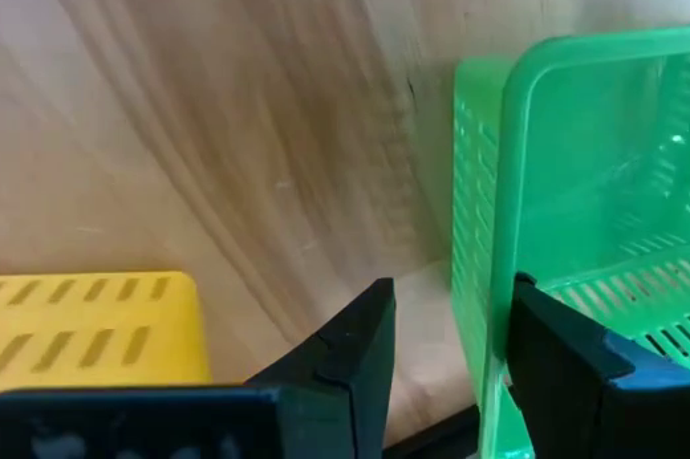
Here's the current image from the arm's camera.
Question: How deep is the green basket seen at x=642, y=135 relative to the fingertips, in the gripper's pointing direction (centimeters)? A rough figure will do.
Answer: 6

Question: Fingertips to the yellow basket seen at x=93, y=328, what's the distance (centimeters)? A rough figure will do.
Answer: 8

Question: Where does the green basket seen at x=642, y=135 sit, left or right, with respect to the gripper?
Answer: right

